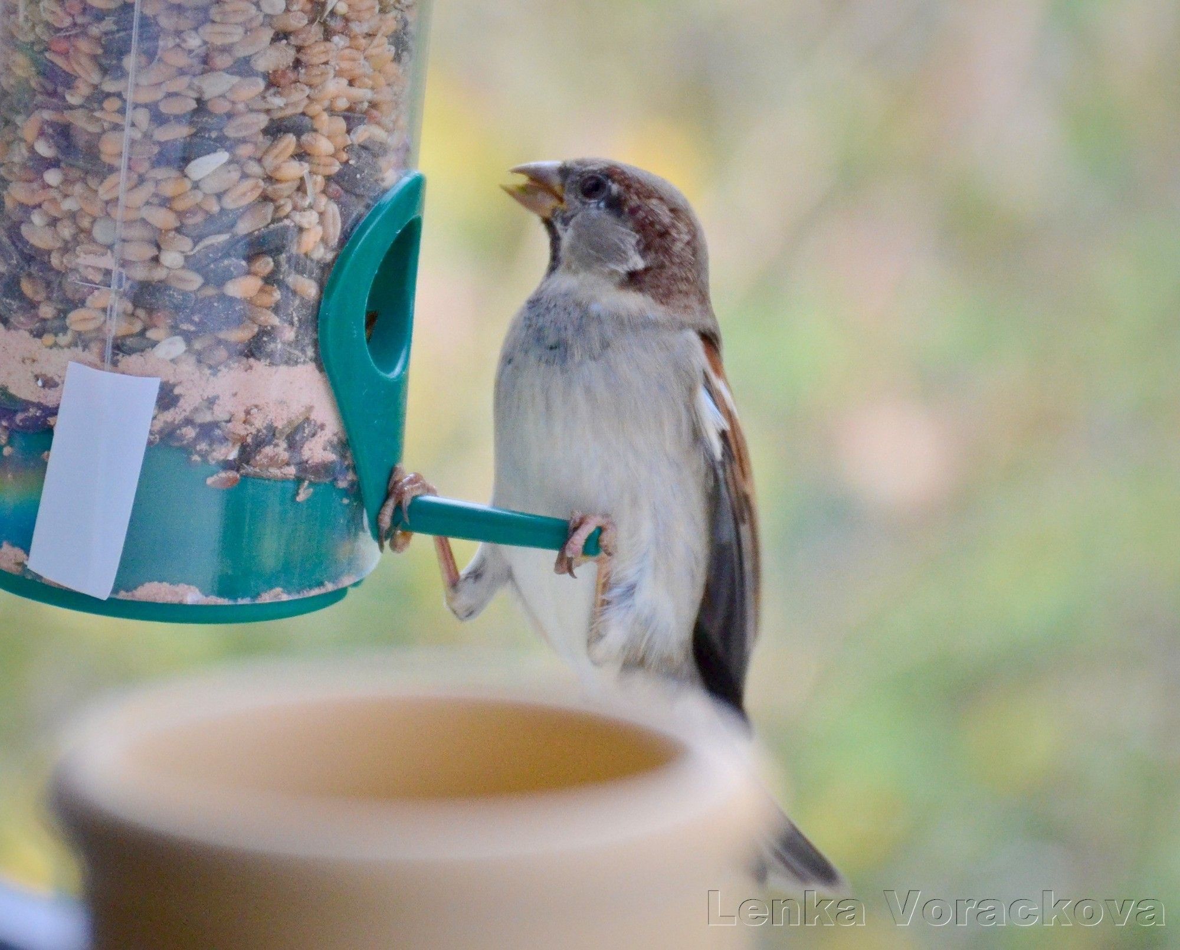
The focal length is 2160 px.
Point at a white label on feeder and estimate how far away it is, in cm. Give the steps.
Location: (92, 478)
Edges: (68, 586), (113, 374)
Size in pixels = √((113 − 68)² + (586 − 374)²) = 217 px
Physical size ≈ 3.6 cm
Depth = focal length × physical size ÷ size in pixels = 2160 × 3.6 ÷ 217 = 35.8 cm
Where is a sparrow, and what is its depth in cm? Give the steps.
Location: (626, 459)
Edges: (567, 164), (768, 872)
Size in pixels = √((768 − 567)² + (872 − 164)²) = 736 px
Physical size ≈ 15.4 cm
Depth = focal length × physical size ÷ size in pixels = 2160 × 15.4 ÷ 736 = 45.2 cm
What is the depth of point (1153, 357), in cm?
56.8
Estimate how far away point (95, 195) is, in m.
0.367
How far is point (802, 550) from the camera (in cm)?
56.9
